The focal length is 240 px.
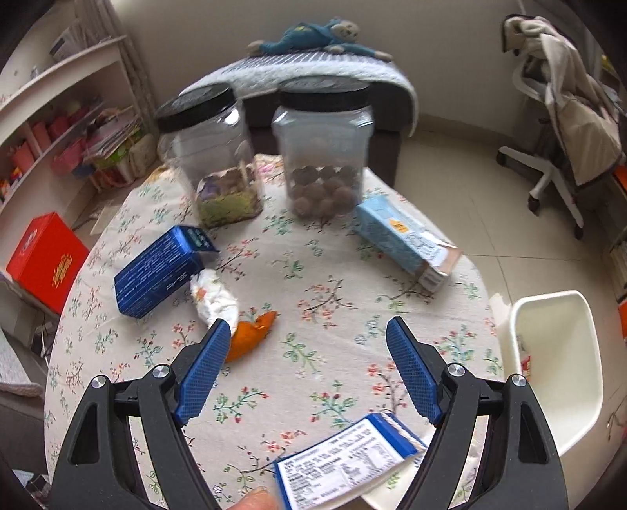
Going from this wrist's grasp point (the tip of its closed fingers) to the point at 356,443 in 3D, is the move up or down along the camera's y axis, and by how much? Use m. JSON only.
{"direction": "down", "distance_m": 0.098}

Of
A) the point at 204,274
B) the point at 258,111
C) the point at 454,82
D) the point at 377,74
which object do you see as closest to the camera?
the point at 204,274

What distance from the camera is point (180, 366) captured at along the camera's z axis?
7.3 centimetres

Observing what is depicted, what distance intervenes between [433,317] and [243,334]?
0.589 ft

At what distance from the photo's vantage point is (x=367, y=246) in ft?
0.86

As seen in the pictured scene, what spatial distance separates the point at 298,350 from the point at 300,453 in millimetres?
94

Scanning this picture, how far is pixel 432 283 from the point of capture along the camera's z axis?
21.4cm

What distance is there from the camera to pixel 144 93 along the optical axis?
0.79 m

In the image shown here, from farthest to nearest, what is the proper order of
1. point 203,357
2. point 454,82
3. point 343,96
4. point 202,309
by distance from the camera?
point 454,82 → point 202,309 → point 343,96 → point 203,357

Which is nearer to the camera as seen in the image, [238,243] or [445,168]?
[238,243]

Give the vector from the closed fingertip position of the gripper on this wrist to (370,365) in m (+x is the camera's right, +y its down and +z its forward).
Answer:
(0.055, 0.058, 0.064)

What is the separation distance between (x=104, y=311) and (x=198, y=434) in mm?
215

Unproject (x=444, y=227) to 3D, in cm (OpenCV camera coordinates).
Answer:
(39.2, -9.3, 61.6)

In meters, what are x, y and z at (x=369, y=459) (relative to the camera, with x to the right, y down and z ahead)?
(0.041, 0.134, 0.117)

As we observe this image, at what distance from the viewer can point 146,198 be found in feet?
1.16

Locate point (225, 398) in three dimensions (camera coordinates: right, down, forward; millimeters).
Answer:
(-75, 125, 184)

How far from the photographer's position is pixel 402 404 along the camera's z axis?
0.17 meters

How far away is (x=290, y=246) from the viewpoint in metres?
0.27

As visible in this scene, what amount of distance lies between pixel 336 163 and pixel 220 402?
25.7cm

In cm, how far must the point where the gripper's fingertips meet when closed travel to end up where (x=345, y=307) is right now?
10.4

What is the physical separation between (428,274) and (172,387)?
221 mm

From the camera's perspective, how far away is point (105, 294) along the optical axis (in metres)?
0.25

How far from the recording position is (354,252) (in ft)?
0.85

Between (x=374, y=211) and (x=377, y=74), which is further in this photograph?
(x=377, y=74)

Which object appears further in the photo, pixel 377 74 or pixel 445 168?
pixel 445 168

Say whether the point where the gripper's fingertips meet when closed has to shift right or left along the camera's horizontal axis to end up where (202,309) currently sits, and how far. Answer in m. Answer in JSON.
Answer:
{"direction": "left", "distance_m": 0.097}

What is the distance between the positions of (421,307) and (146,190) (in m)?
0.48
